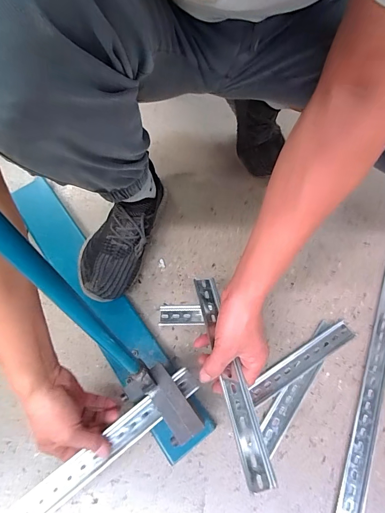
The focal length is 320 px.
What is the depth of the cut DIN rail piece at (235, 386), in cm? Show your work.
Opposite edges: (200, 280), (263, 491)
Physical size ≈ 29.7 cm
Size in the image = √((263 - 200)² + (491 - 280)²) = 220 px
Depth = focal length · physical size / size in the image = 320 · 29.7 / 220 = 43.2 cm
